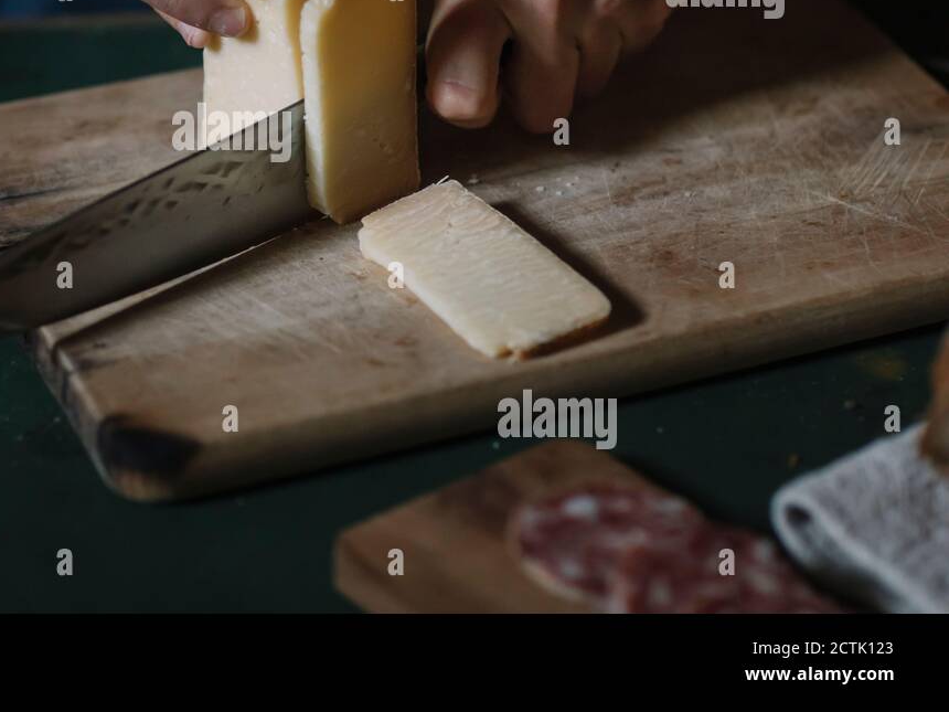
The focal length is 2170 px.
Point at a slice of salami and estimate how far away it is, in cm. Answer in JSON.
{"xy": [706, 582], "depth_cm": 62.4}
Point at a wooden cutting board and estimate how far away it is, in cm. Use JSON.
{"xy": [467, 539], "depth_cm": 64.0}
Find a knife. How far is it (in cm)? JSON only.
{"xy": [135, 235], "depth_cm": 73.8}
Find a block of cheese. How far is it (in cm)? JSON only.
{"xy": [361, 85], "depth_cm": 77.3}
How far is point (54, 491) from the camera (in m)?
0.683
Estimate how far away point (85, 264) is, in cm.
72.7
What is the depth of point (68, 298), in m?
0.726
